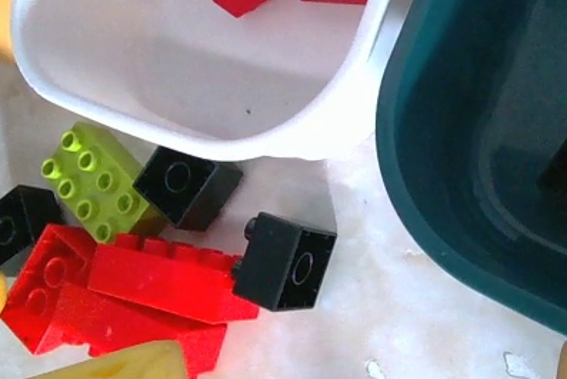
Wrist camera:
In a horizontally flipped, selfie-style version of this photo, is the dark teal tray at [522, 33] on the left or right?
left

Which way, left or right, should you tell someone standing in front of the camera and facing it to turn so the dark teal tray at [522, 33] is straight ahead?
left

